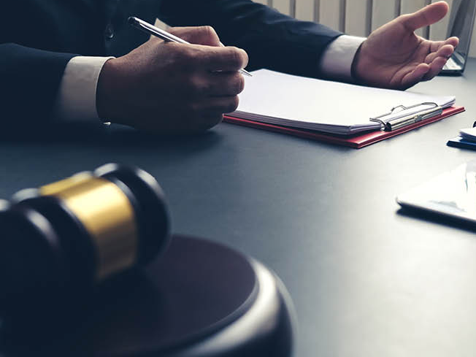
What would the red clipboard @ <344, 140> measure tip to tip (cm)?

25.8 centimeters

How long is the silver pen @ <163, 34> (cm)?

15.1 centimeters

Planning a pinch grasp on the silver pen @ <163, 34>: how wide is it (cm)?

0.9 centimeters

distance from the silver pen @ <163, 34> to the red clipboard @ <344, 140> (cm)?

24.3 centimeters

